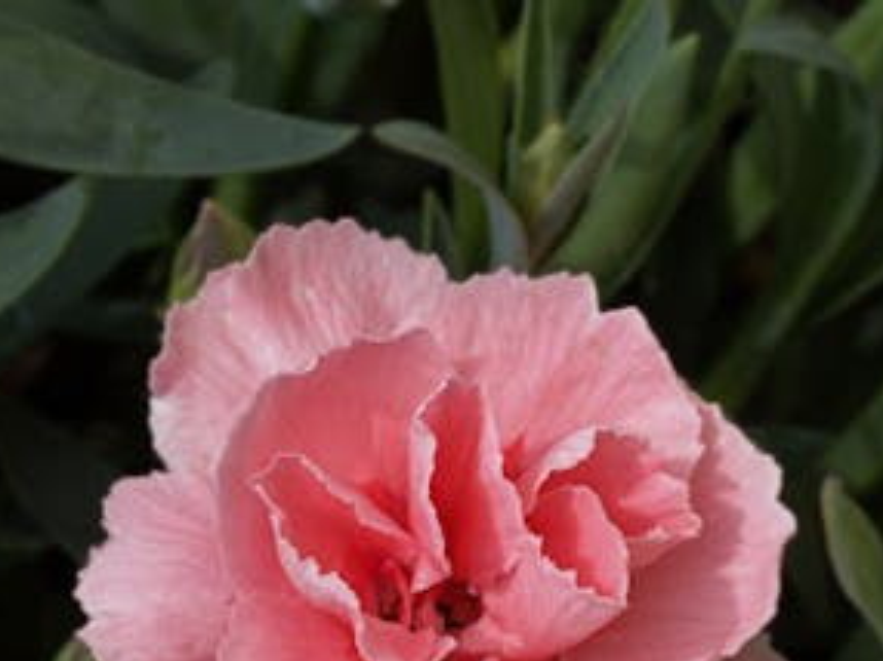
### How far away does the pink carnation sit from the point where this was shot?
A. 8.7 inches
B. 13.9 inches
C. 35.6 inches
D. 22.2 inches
A

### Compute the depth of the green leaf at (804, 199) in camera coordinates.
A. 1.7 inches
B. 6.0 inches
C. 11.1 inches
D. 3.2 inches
C

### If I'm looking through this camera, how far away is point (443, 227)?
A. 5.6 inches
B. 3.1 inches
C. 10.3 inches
C

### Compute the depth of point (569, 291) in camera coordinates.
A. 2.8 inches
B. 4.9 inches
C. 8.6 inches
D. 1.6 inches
C

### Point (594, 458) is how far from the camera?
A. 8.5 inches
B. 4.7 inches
A

